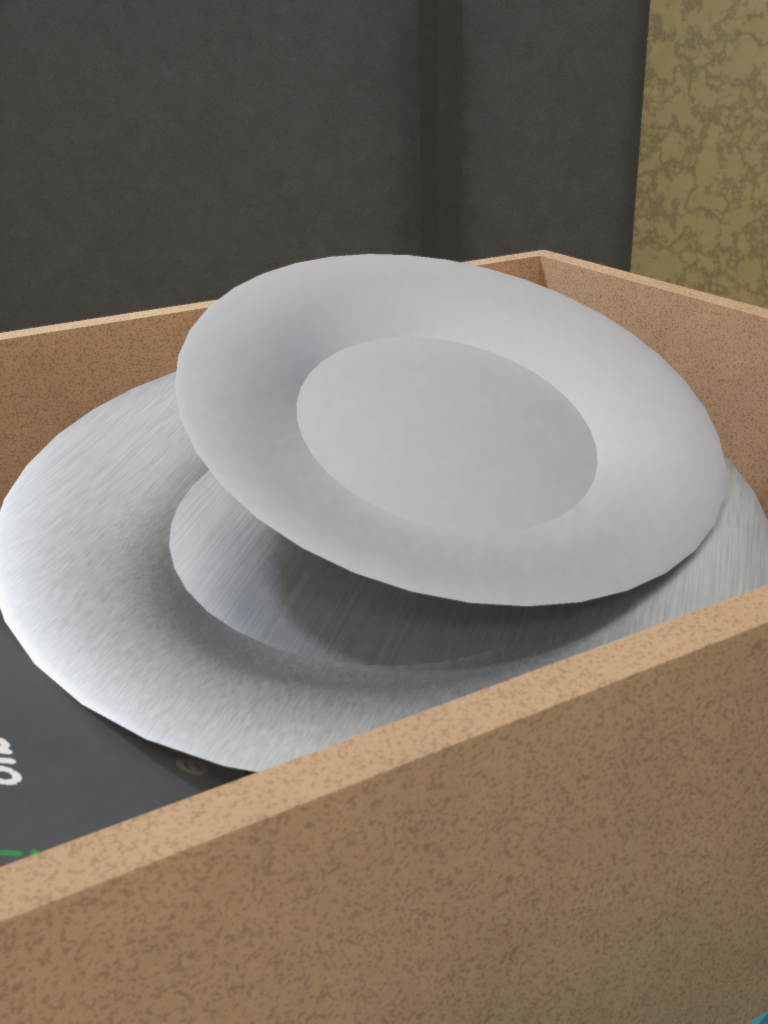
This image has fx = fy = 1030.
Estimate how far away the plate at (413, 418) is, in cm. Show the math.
Physical size ≈ 17.6 cm
Edge pixels: (181, 349), (718, 510)
Size in the image = sqrt((718 - 181)^2 + (510 - 349)^2) = 561 px
Depth = focal length * physical size / size in the image = 1030 * 17.6 / 561 = 32.3 cm
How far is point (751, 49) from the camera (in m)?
2.373
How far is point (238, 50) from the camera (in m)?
2.647
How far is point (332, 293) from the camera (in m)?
0.377
